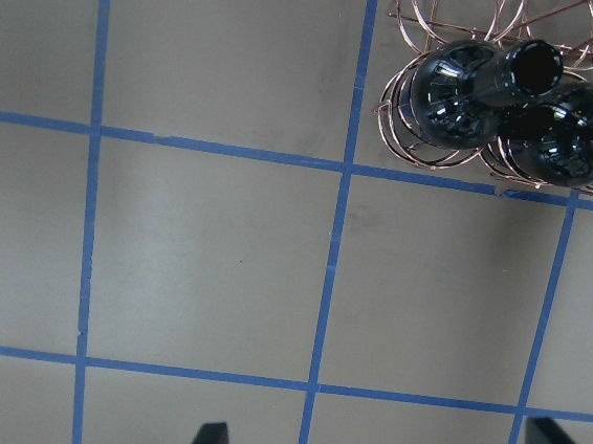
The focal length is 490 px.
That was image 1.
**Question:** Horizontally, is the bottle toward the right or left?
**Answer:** right

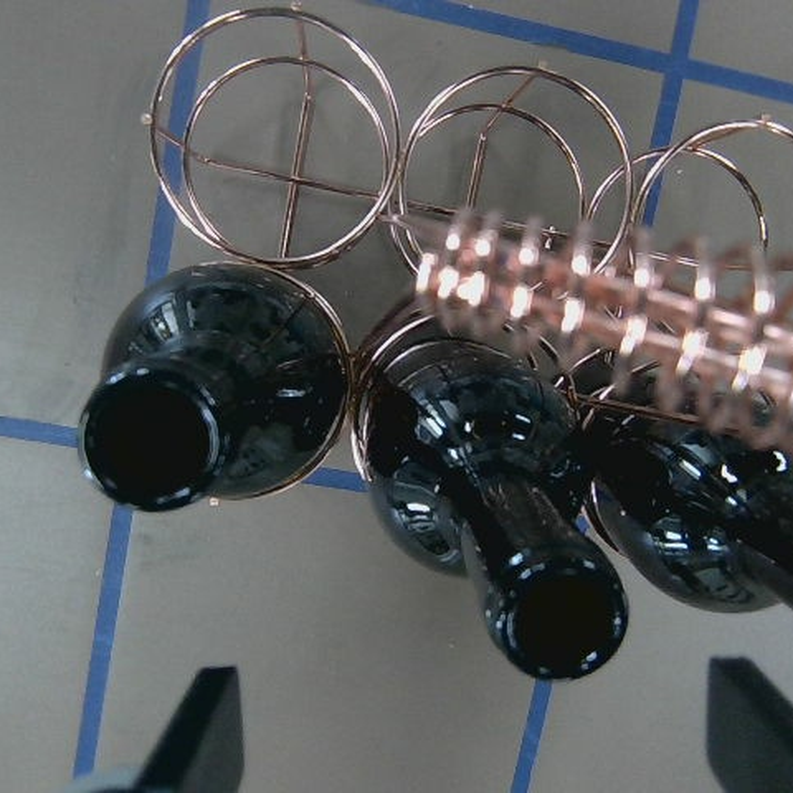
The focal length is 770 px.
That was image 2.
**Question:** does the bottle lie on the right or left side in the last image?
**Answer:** left

